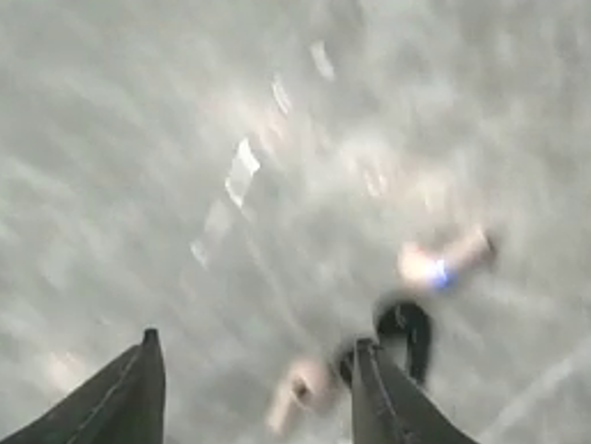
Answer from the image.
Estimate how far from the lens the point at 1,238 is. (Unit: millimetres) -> 372
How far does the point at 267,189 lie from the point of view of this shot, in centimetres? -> 33.7
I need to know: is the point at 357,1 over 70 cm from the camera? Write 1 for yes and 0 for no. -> 0
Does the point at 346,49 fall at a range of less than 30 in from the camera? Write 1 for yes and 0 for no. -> 1
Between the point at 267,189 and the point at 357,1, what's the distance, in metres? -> 0.078
